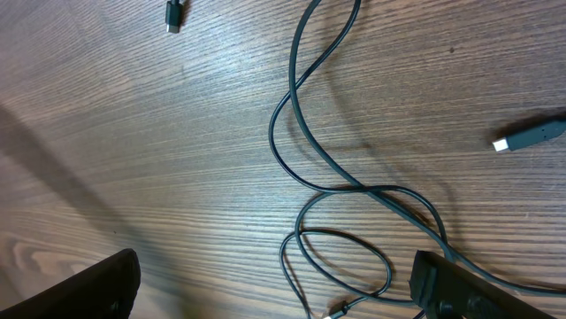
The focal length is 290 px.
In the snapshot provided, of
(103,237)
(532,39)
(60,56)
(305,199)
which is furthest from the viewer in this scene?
(103,237)

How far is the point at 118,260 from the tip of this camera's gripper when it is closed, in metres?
0.048

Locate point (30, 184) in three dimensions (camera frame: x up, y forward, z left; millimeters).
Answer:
(-39, 428, 376)

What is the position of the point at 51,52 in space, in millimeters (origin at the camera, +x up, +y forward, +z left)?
(109, 291, 234)

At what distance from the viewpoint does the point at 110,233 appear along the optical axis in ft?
1.283

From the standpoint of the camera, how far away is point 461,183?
185mm

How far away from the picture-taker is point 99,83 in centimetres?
28.1

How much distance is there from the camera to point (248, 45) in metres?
0.205

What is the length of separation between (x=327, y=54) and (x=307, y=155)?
7.6cm

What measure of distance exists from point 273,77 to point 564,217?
7.91 inches

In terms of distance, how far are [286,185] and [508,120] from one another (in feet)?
0.507

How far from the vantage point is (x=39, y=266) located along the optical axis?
55.3 centimetres

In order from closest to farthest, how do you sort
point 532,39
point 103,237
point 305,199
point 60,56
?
point 532,39 → point 305,199 → point 60,56 → point 103,237

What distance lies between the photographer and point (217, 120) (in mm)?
243

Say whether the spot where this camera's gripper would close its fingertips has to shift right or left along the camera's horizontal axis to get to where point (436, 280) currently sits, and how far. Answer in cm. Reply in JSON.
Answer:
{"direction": "right", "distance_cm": 4.5}

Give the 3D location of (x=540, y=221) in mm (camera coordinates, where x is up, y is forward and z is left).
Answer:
(-39, 175, -161)

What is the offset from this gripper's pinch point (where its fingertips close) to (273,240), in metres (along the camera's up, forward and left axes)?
(-0.043, 0.178, 0.006)

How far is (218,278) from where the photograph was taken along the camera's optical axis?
13.06 inches

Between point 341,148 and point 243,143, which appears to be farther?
point 243,143

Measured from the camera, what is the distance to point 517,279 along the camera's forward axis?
19.5cm

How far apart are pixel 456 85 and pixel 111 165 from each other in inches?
13.38

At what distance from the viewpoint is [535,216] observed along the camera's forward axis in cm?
17.5

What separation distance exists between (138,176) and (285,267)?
0.186 m

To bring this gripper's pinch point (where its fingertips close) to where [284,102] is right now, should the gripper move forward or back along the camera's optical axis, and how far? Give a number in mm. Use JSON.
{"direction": "forward", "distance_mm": 106}

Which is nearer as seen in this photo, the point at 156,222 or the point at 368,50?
the point at 368,50

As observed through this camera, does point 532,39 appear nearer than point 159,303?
Yes

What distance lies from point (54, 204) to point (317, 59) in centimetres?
45.2
